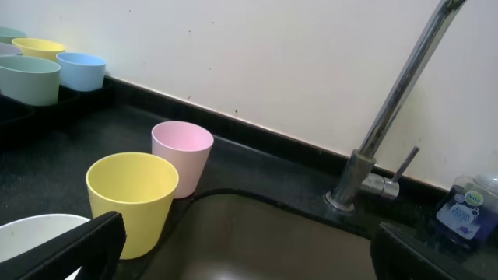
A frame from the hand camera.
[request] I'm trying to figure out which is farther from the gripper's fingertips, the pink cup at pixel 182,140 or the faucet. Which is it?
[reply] The faucet.
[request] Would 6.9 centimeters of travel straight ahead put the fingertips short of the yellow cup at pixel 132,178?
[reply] Yes.
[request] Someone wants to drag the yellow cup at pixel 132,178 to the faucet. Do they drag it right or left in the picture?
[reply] Right.
